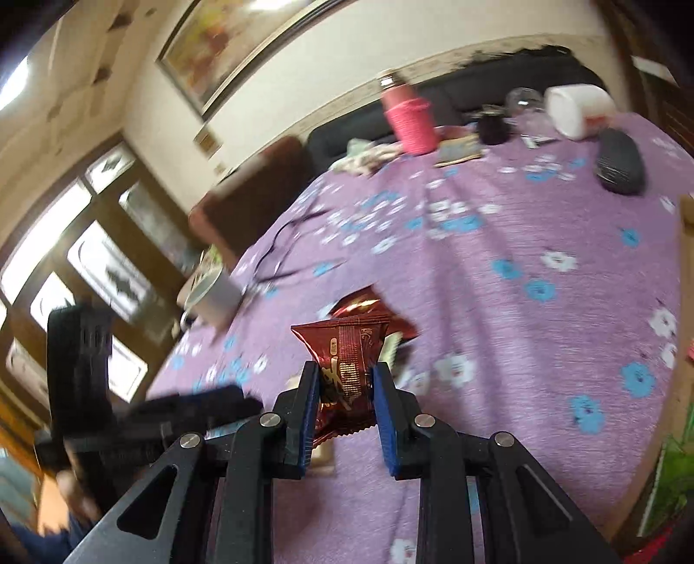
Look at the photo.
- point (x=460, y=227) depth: 24.1 cm.
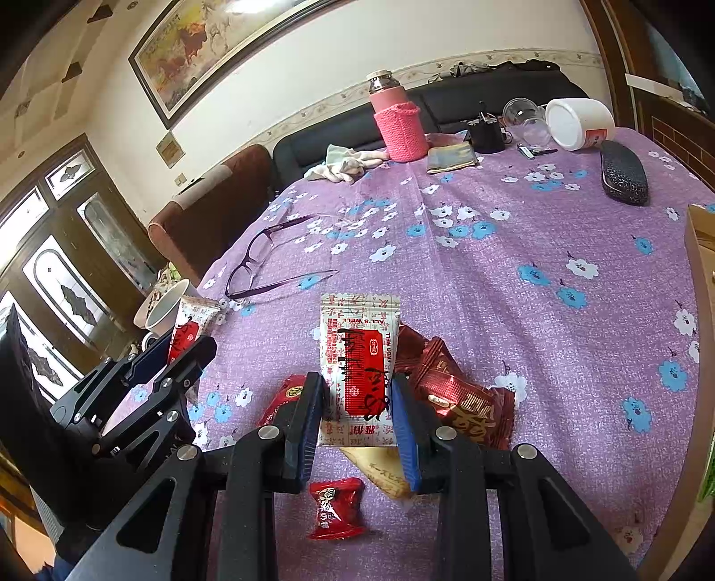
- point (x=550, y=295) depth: 15.5 cm.
